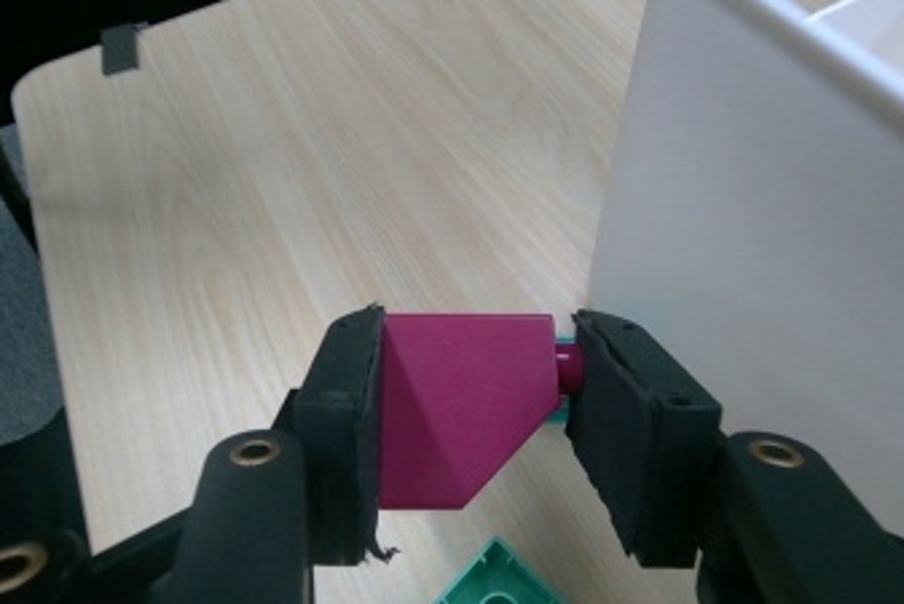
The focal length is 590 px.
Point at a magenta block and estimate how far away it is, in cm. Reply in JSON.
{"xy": [468, 371], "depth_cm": 9.4}
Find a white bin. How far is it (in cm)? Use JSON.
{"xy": [798, 253], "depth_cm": 10.8}
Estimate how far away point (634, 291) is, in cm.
18.2
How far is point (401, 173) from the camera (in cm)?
28.2
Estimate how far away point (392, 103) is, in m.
0.309
